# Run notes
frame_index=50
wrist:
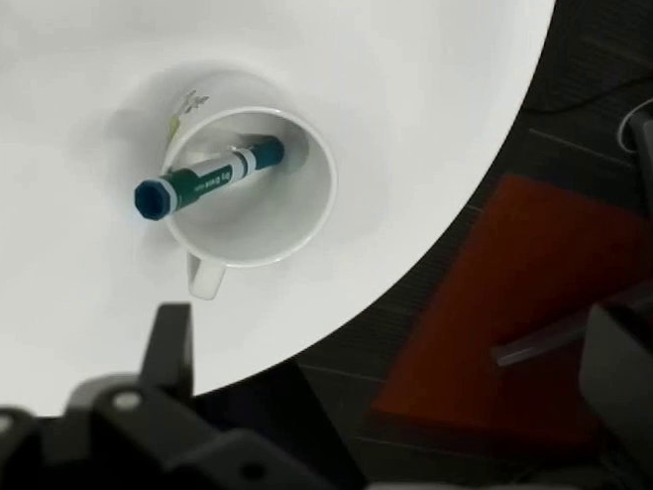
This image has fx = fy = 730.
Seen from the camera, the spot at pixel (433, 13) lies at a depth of 46 centimeters.
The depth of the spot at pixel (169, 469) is 9 centimeters.
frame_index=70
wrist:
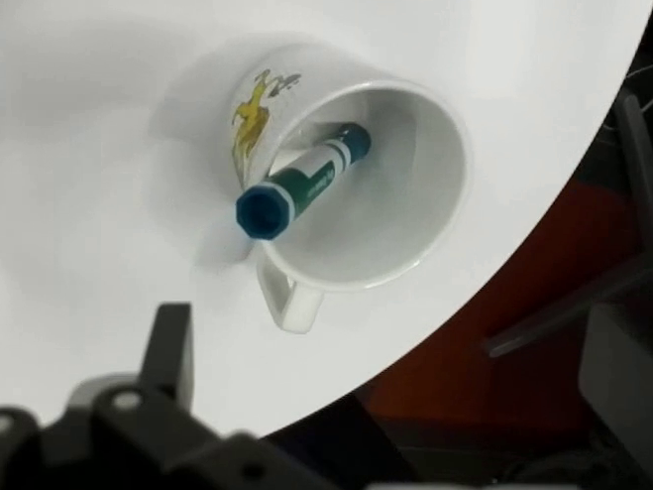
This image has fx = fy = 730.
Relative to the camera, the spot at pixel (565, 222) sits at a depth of 161 centimeters.
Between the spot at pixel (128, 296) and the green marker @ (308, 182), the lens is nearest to the green marker @ (308, 182).
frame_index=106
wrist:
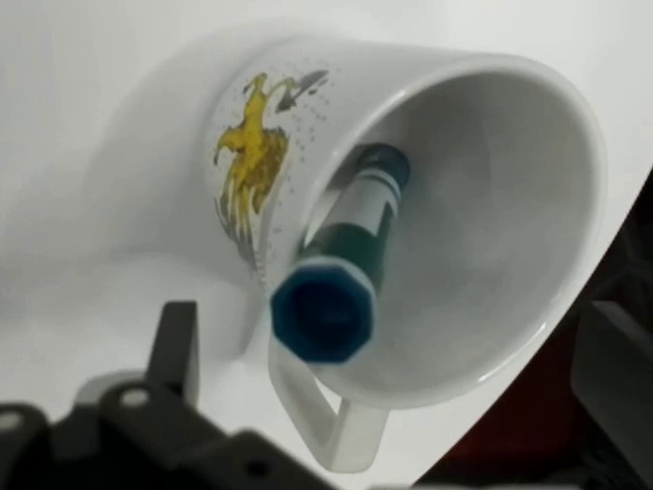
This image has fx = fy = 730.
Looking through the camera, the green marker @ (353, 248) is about 16 centimeters away.
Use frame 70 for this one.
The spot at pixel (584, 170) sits 156 centimeters from the camera.
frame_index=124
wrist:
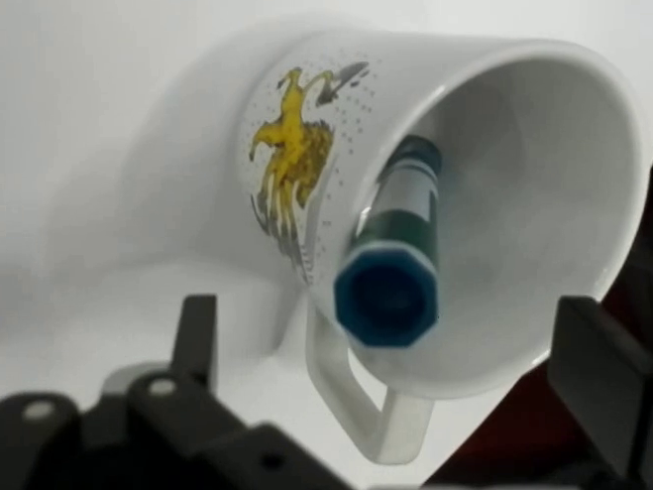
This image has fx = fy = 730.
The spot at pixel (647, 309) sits 172 centimeters from the camera.
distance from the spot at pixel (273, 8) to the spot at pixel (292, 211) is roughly 9 centimeters
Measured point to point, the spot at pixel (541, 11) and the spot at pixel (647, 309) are 158 centimeters apart.
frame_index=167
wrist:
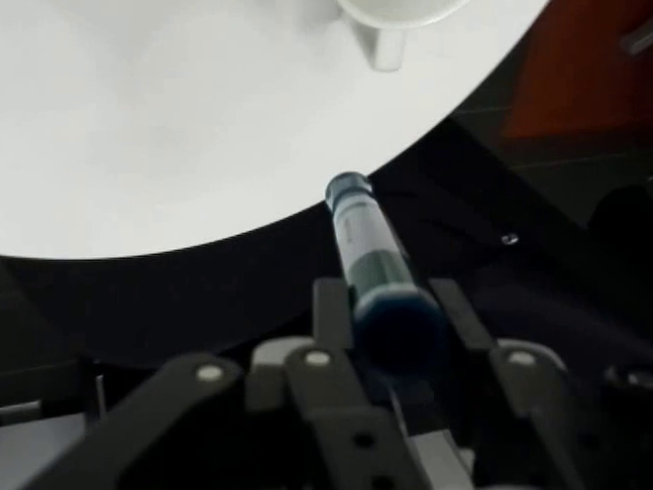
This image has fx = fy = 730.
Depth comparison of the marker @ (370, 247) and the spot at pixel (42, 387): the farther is the spot at pixel (42, 387).
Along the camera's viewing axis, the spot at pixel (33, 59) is 41 centimeters out.
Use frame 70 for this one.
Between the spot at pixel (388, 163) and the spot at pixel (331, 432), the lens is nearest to the spot at pixel (388, 163).
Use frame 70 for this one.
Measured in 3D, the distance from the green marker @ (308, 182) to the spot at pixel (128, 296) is 15 centimeters.
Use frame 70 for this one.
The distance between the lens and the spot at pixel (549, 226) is 160 centimeters.
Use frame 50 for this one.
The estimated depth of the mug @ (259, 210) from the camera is 45 centimeters.
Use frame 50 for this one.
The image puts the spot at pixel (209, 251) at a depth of 40 centimeters.
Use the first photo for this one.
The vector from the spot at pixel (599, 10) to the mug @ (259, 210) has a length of 118 centimeters.
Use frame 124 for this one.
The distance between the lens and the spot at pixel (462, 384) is 20 centimeters.
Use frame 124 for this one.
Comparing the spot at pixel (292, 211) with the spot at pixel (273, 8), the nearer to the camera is the spot at pixel (292, 211).
